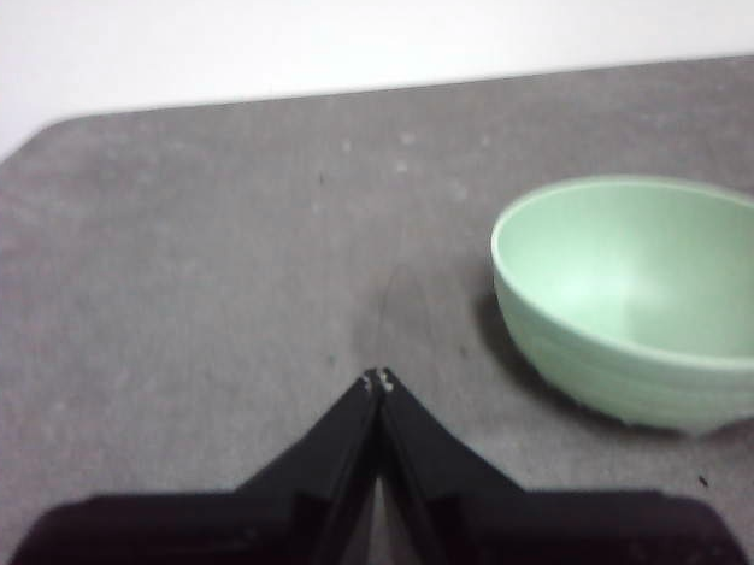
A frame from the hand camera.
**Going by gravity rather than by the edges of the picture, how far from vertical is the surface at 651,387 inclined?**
13 deg.

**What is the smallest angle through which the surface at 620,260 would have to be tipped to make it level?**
61 deg.

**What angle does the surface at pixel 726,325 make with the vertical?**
49 deg.

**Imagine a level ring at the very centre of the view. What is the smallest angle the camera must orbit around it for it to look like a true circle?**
55 deg.

